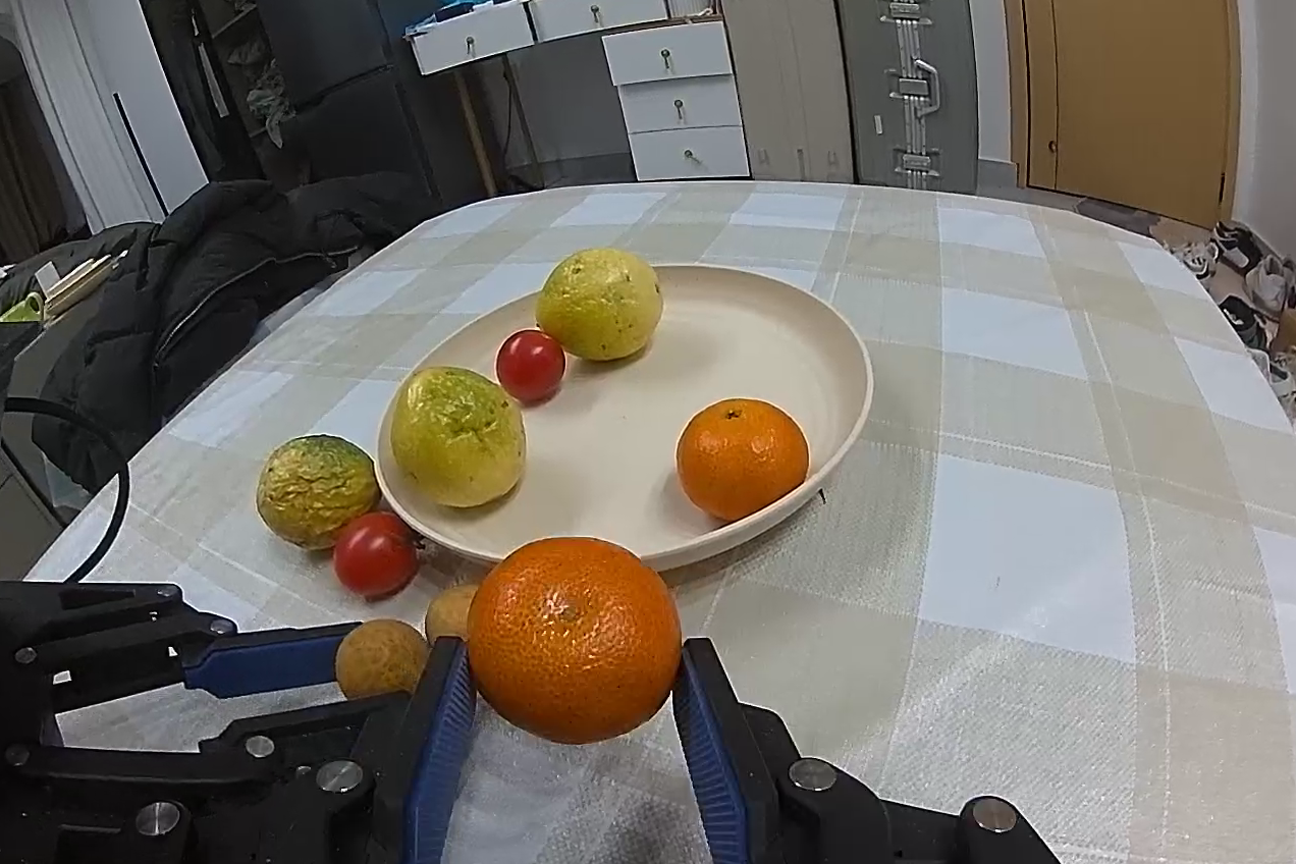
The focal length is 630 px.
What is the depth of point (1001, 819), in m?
0.063
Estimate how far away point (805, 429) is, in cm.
23.9
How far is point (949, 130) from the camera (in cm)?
175.9
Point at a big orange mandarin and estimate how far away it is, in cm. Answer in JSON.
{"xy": [573, 639], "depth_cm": 11.2}
